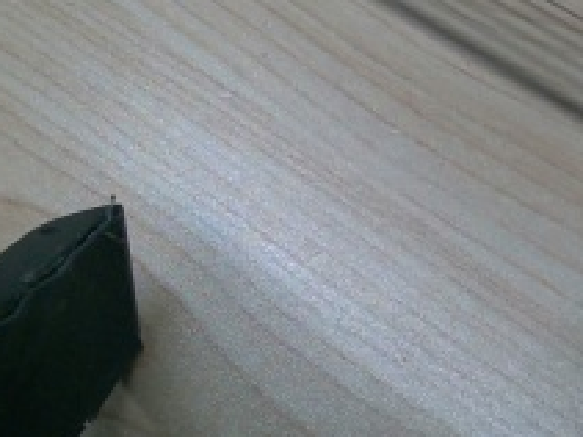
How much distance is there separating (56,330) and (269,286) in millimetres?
38

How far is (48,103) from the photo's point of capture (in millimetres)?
123

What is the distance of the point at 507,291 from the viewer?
0.097 metres

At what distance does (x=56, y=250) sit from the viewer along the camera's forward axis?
0.244 ft

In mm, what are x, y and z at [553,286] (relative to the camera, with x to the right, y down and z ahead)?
(44, 11, 96)

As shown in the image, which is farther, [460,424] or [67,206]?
[67,206]

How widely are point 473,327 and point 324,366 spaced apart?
0.97 inches

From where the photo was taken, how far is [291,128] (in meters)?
0.114

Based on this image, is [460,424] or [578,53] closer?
[460,424]

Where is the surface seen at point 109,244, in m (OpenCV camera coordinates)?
(-0.023, 0.003, 0.081)

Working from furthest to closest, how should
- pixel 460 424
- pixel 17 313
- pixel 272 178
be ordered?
pixel 272 178
pixel 460 424
pixel 17 313

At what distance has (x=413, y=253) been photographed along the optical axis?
10.1 cm

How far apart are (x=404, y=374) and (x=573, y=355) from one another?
0.027m

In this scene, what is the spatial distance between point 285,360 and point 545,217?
51 millimetres

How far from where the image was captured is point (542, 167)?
104 mm

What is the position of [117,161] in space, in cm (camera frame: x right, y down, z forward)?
(-3.2, -1.1, 11.6)

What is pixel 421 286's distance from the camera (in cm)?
9.9

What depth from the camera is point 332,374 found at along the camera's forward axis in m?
0.095

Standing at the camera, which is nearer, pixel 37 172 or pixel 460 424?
pixel 460 424

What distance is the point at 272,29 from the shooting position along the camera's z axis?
124 mm

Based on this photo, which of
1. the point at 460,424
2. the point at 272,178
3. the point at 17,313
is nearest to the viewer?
the point at 17,313

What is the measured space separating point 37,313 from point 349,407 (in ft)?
0.156

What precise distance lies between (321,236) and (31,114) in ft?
0.204
